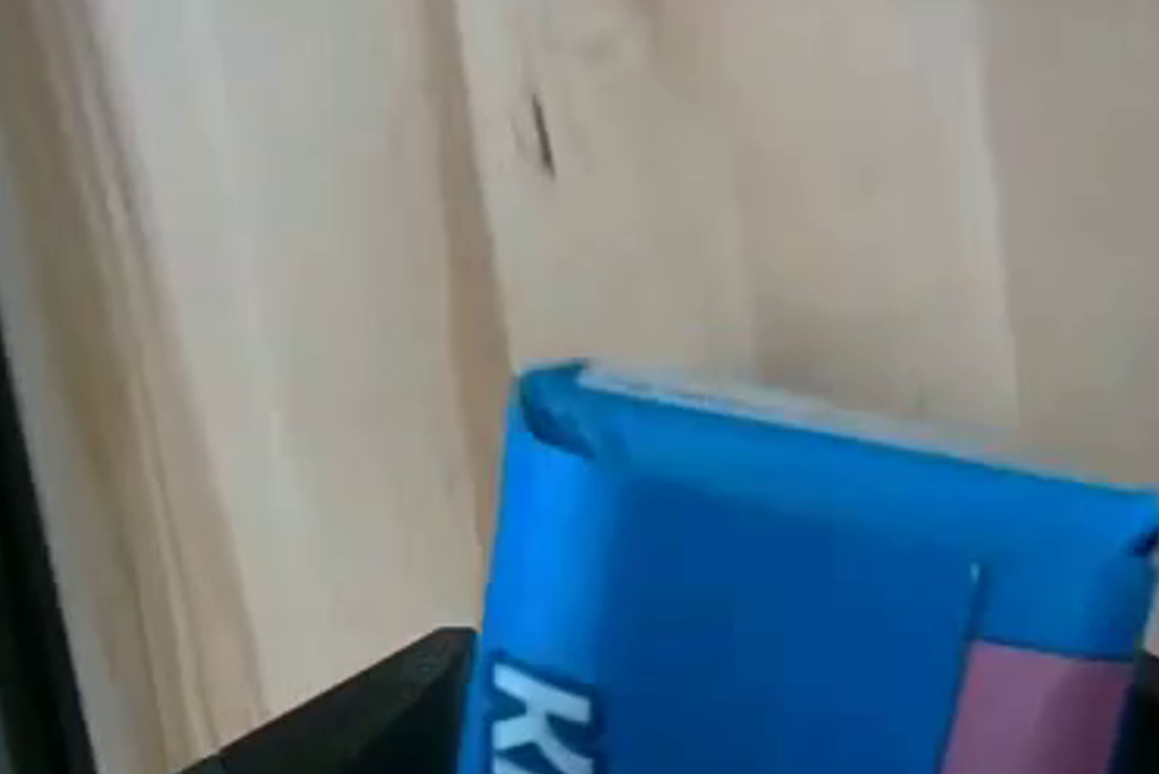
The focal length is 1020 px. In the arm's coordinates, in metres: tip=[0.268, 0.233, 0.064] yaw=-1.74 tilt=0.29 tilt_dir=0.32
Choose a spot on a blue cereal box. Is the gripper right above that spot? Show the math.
Blue cereal box: at (819, 609)
Where the gripper would land: (783, 680)
Gap right in the picture ~ 0.005 m
Gap up in the picture ~ 0.018 m
Picture right, in the arm's axes = (cos(yaw), sin(yaw)) = (cos(-1.74), sin(-1.74)) = (-0.168, -0.986)
Picture up, in the arm's axes = (-sin(yaw), cos(yaw)) = (0.986, -0.168)
Move = gap right * picture right + gap up * picture up = 0.005 * (-0.168, -0.986) + 0.018 * (0.986, -0.168) = (0.017, -0.008) m
Target = tip + move = (0.268, 0.233) + (0.017, -0.008) = (0.285, 0.225) m
Length of the move = sqrt(0.017**2 + (-0.008)**2) = 0.019 m
Lined up (within 0.02 m)? 0.019 < 0.02, so yes
